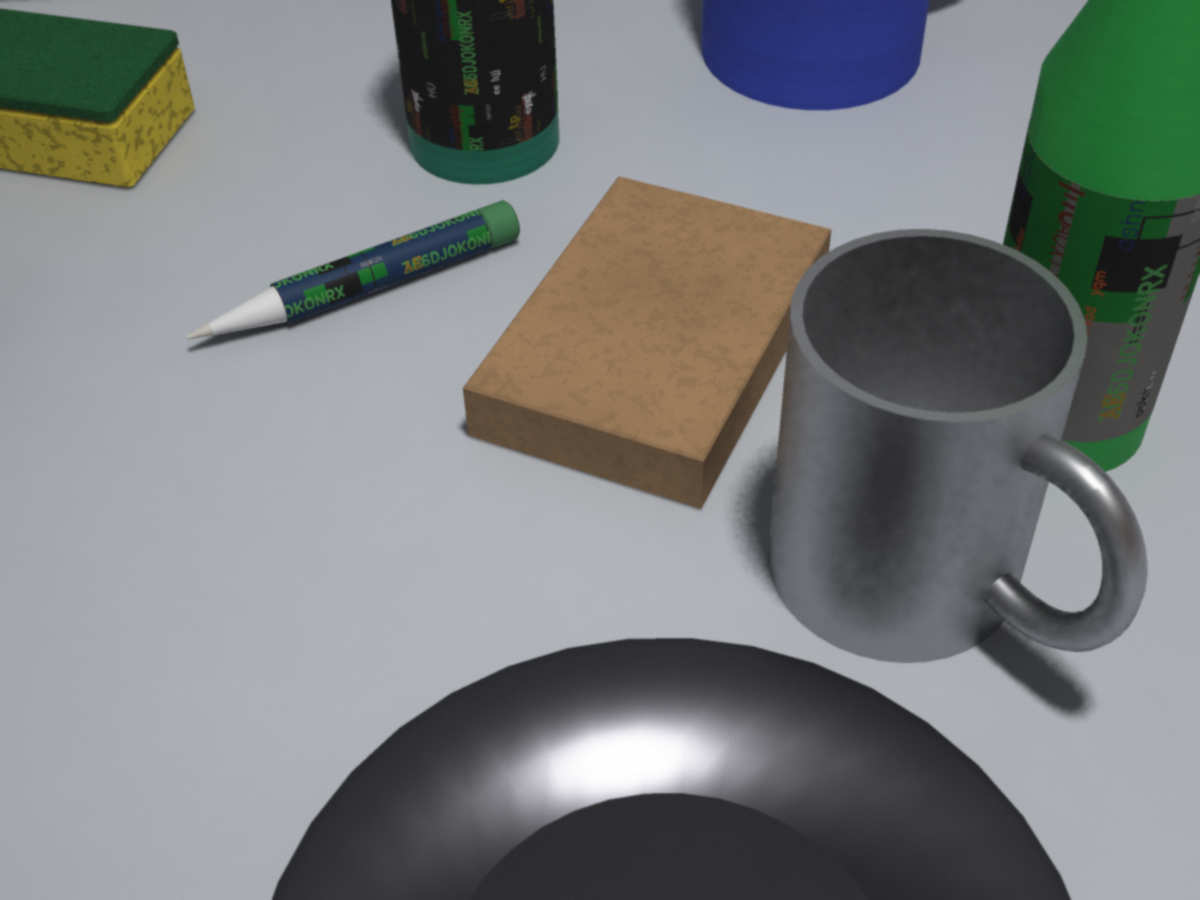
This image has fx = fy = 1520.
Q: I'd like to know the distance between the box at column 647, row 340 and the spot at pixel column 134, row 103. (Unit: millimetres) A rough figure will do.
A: 224 mm
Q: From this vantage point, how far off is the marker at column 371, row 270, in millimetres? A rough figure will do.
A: 509 mm
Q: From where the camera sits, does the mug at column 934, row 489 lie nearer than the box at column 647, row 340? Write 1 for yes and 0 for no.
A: 1
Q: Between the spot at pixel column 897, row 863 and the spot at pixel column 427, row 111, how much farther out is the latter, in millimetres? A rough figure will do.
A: 188 mm
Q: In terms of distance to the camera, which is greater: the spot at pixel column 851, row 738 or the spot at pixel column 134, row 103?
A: the spot at pixel column 134, row 103
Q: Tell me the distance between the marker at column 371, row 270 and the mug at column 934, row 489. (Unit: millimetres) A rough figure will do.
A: 228 mm
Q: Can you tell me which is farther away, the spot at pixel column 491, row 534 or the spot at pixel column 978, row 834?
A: the spot at pixel column 491, row 534
